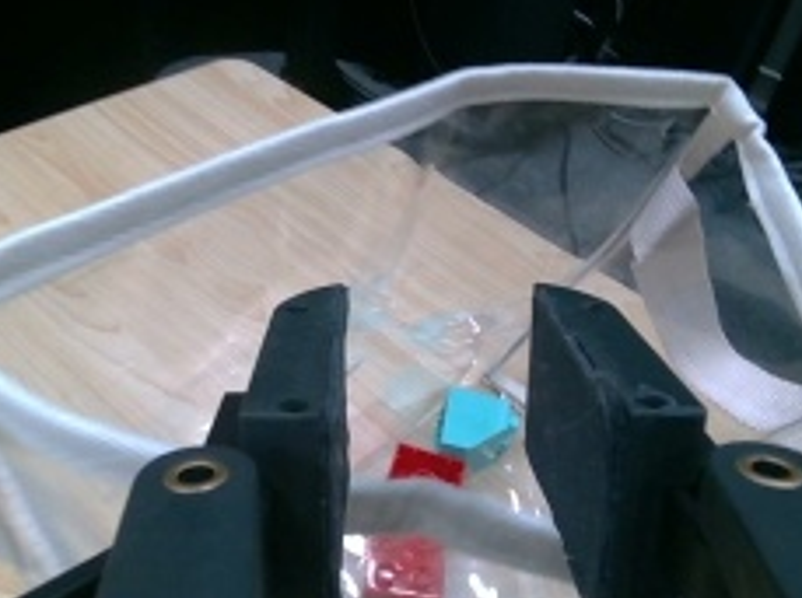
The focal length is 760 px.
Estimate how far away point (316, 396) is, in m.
0.075
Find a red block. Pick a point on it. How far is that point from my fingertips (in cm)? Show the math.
Where the fingertips would meet: at (437, 338), depth ≈ 11.2 cm
Red block: at (408, 557), depth ≈ 30.0 cm
Forward = object depth - fingertip depth = 30.0 - 11.2 = 18.8 cm
Right of the fingertips ≈ 0.3 cm
Down from the fingertips ≈ 9.8 cm
Total distance = sqrt(forward^2 + right^2 + down^2) = sqrt(18.8^2 + 0.3^2 + 9.8^2) = 21.2 cm
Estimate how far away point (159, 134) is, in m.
0.532
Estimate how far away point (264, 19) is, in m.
1.660
